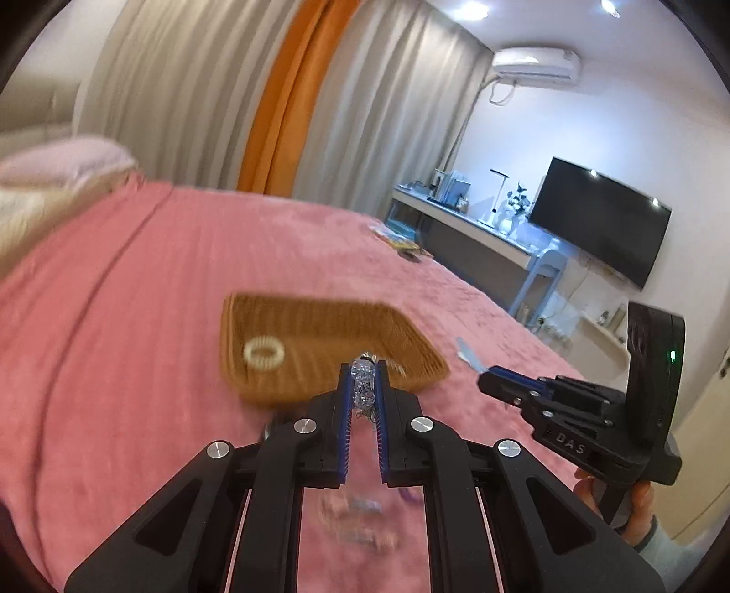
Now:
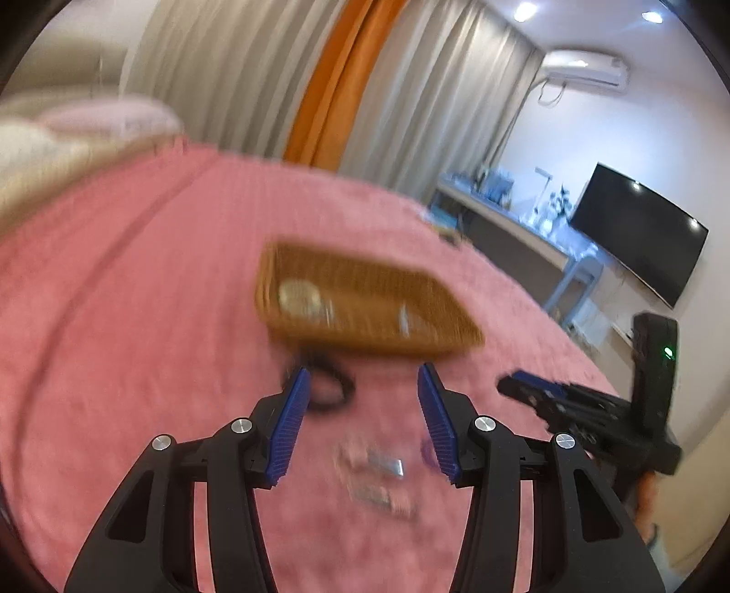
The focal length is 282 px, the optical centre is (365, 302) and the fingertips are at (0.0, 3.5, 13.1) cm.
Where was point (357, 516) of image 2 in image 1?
[346, 556]
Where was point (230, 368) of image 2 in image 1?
[207, 435]
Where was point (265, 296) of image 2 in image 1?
[229, 358]
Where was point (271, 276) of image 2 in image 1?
[233, 333]
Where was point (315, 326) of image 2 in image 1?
[281, 382]
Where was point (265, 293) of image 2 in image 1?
[229, 354]
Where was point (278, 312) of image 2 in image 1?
[244, 374]
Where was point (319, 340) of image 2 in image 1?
[286, 397]
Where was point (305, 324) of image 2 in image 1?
[271, 382]
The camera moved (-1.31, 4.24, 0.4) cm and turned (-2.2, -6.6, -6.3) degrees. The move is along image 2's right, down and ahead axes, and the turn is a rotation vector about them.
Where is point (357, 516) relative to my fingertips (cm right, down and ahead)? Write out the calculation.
Same point in image 1: (346, 556)
Lens distortion: too large to triangulate
Depth ~ 17.2 cm
Right of the camera ~ -0.6 cm
Down from the camera ~ 16.7 cm
Offset = (right, down, depth) - fingertips = (-0.6, 16.7, 17.2) - (0.0, 3.5, 13.1) = (-0.6, 13.2, 4.1) cm
Between the fingers? no
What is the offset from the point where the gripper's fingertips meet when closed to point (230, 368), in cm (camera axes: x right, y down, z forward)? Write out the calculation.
Same point in image 1: (207, 435)
Lens distortion: too large to triangulate
Depth ~ 24.8 cm
Right of the camera ~ -13.3 cm
Down from the camera ~ 6.6 cm
Offset = (right, down, depth) - fingertips = (-13.3, 6.6, 24.8) - (0.0, 3.5, 13.1) = (-13.3, 3.1, 11.7) cm
Between the fingers? no
